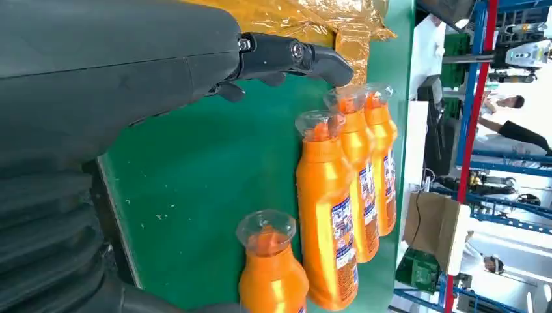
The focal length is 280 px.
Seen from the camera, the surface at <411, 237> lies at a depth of 105.0 cm.
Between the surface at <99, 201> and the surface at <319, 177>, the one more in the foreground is the surface at <99, 201>.
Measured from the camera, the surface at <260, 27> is 29.6 cm away.
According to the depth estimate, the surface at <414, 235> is 104.7 cm from the camera.
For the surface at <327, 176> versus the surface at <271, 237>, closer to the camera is the surface at <271, 237>.
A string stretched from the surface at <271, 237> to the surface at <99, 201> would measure 15.8 cm.
